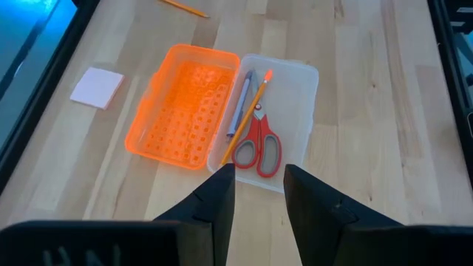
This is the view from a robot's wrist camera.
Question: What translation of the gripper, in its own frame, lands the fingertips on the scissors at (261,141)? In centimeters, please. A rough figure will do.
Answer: You'd move 3 centimeters right, 8 centimeters down and 26 centimeters forward.

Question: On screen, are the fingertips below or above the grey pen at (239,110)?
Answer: The fingertips appear below the grey pen at (239,110) in the 2D image.

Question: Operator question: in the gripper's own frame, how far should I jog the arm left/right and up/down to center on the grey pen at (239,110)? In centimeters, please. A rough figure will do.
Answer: In gripper coordinates, pointing the fingers straight at the grey pen at (239,110) calls for a shift of 1 centimeter left and 4 centimeters down.

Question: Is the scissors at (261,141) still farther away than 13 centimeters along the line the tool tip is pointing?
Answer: Yes.

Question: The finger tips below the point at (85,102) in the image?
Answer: Yes.

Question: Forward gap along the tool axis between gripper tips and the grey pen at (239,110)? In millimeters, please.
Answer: The grey pen at (239,110): 295 millimeters.

